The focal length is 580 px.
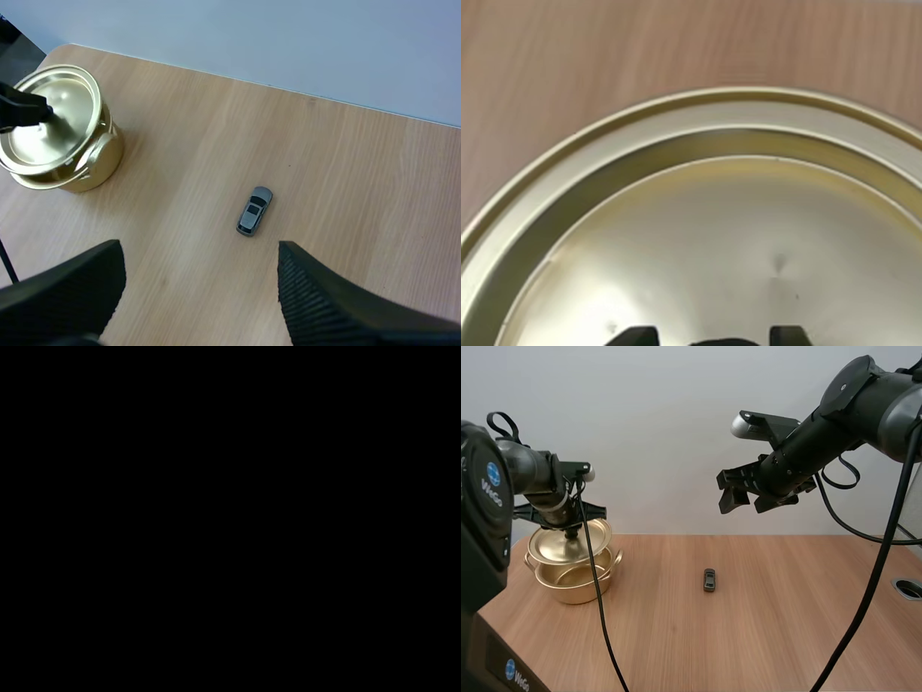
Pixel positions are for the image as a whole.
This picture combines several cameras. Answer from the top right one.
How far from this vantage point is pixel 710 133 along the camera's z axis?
0.157 metres

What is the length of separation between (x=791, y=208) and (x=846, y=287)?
2.5 cm

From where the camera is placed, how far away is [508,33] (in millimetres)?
316

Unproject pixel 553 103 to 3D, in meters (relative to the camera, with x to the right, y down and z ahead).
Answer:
(-0.064, -0.033, 0.292)

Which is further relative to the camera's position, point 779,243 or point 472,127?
point 472,127

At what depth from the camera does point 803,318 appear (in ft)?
0.456

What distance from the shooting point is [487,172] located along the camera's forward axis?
28.5 centimetres

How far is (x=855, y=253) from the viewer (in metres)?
0.145

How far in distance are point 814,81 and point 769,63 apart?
2.4 centimetres

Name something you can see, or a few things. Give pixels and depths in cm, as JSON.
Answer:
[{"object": "shiny gold metal lid", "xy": [782, 251], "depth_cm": 14.7}]

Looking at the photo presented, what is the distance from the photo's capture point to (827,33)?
275mm

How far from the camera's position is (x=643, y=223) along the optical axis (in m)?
0.157

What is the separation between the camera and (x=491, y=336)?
156 mm

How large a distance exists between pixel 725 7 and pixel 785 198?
16.8 cm

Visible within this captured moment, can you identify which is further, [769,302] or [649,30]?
[649,30]

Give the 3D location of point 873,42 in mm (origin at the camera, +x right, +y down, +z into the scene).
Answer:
(86, -62, 268)

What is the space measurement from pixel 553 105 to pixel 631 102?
3.9 cm
